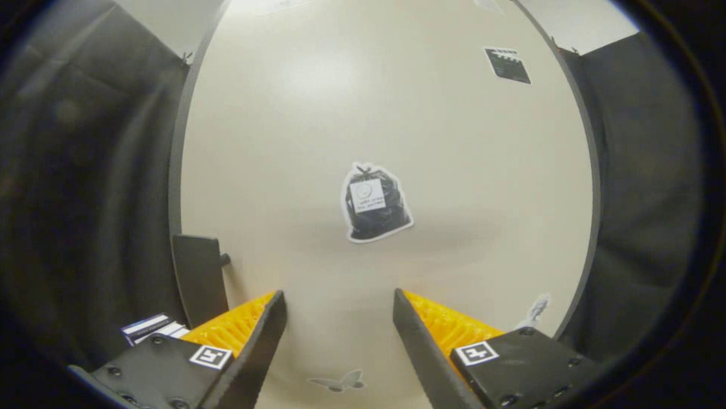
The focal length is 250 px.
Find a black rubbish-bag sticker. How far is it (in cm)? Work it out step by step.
Pixel: (373, 199)
Opposite edges: (343, 208), (401, 189)
Apparent size = √((401 − 343)² + (208 − 189)²) = 61 px
True size ≈ 4.0 cm
Depth = focal length × true size ÷ apparent size = 250 × 4.0 ÷ 61 = 16.4 cm
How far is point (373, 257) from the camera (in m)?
0.152
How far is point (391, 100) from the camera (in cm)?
16.2
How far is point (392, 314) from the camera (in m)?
0.146
